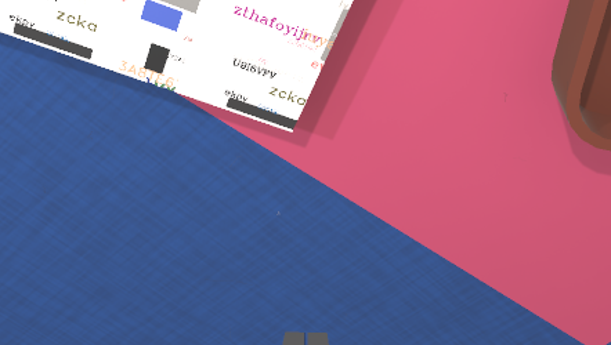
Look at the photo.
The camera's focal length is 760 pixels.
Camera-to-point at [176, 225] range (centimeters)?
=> 30.5 cm
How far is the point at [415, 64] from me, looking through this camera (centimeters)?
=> 25.8 cm
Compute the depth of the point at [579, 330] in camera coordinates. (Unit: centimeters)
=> 33.4 cm
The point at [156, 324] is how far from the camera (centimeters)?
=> 34.0 cm
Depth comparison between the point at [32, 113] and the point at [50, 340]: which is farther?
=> The point at [50, 340]
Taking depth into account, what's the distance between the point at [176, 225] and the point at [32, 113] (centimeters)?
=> 7.0 cm
